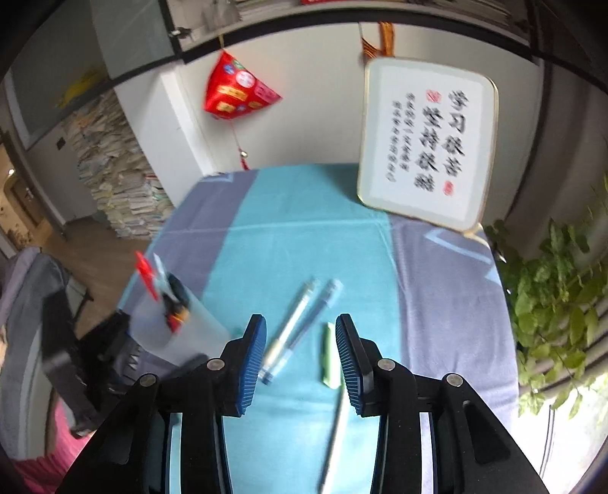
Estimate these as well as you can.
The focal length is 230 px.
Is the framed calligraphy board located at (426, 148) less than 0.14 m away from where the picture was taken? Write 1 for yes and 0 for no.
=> 0
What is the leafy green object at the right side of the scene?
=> A plant.
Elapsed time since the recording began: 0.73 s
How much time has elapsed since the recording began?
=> 0.73 s
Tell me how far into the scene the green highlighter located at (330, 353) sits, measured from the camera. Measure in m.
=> It's 0.219 m away.
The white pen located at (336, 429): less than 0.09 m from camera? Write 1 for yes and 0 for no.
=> 0
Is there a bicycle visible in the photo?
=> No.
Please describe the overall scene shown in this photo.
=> A black two-jawed gripper reaches over a table covered with a blue and grey cloth, on which several pens lie. A translucent container holding pens stands at the left, and a white board with Chinese calligraphy stands at the back. A red ornament hangs nearby, with leafy greenery to the right and a stack of papers in the left background.
